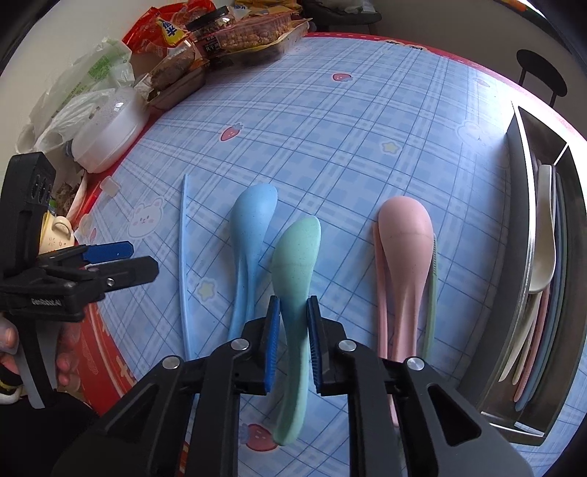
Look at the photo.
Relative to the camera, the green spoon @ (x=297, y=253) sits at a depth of 12.8 cm.
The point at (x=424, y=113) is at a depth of 17.3 cm.
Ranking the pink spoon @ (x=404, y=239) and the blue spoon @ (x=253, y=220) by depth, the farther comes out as the blue spoon.
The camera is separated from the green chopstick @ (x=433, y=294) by 11.4 cm.
